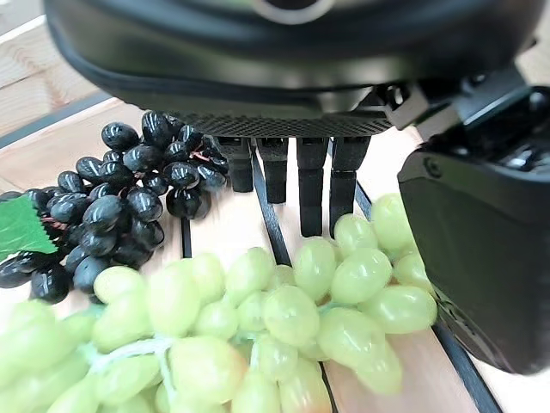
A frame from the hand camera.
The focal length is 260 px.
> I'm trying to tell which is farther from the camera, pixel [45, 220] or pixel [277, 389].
Pixel [45, 220].
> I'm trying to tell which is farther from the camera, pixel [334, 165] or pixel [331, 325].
Pixel [334, 165].
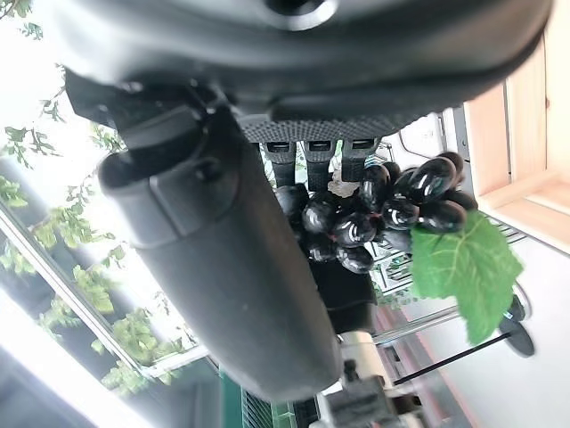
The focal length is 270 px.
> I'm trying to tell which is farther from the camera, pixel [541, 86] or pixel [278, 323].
Pixel [541, 86].
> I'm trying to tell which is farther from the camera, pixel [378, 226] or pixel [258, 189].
Pixel [378, 226].
